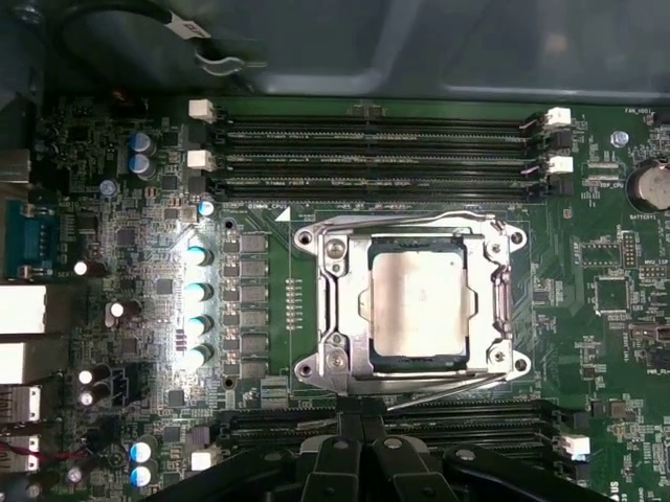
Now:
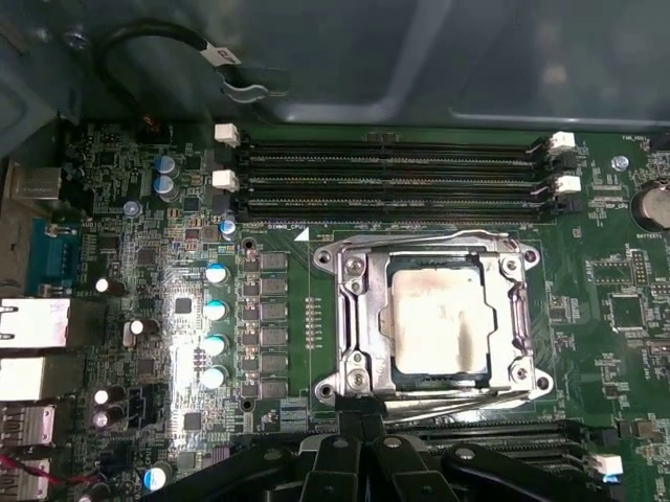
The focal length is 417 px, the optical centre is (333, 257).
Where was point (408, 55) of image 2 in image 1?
[392, 28]
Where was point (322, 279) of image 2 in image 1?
[303, 261]
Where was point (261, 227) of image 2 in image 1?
[241, 207]
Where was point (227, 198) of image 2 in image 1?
[203, 179]
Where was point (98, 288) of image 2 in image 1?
[77, 271]
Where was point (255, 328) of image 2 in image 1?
[236, 309]
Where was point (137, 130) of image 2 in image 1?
[111, 103]
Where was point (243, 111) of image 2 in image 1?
[221, 82]
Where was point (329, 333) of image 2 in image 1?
[309, 314]
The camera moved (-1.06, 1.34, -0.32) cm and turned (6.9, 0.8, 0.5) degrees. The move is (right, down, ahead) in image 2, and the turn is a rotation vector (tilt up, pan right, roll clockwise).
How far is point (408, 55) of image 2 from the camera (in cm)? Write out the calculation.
In image 1: (392, 28)
Lens distortion: small
With the camera's turn undone = (392, 28) rotated by (-6.9, -0.8, -0.5) degrees = (381, 89)
Disparity in y = 89 - 55 = 34 px
Pixels from centre = 89 - 257 = -168 px
Depth = (focal length * move down - pixels from centre * move ahead) / disparity = (417 * 1.34 - (-168) * (-0.32)) / 34 = (558.78 - 53.76) / 34 = 505.02 / 34 = 14.9 cm
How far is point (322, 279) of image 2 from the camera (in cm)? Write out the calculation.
In image 1: (303, 261)
Lens distortion: small
With the camera's turn undone = (303, 261) rotated by (-6.9, -0.8, -0.5) degrees = (297, 312)
Disparity in y = 312 - 279 = 33 px
Pixels from centre = 312 - 257 = 55 px
Depth = (focal length * move down - pixels from centre * move ahead) / disparity = (417 * 1.34 - 55 * (-0.32)) / 33 = (558.78 - (-17.6)) / 33 = 576.38 / 33 = 17.5 cm
